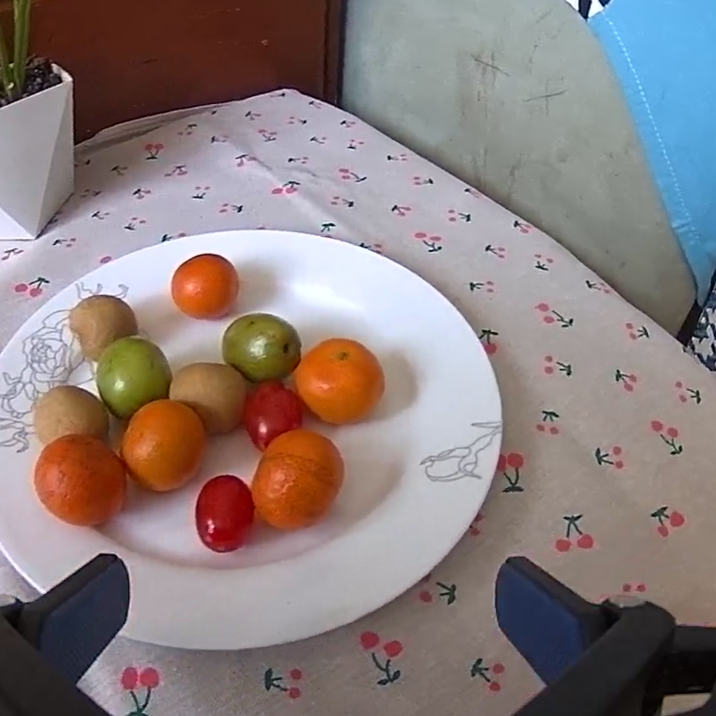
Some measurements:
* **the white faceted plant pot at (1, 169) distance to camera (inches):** 12.2
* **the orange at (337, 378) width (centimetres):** 3.1
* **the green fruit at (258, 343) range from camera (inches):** 9.7
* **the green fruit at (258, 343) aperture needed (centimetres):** 3.0
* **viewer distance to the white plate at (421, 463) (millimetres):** 235
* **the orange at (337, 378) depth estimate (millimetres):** 238
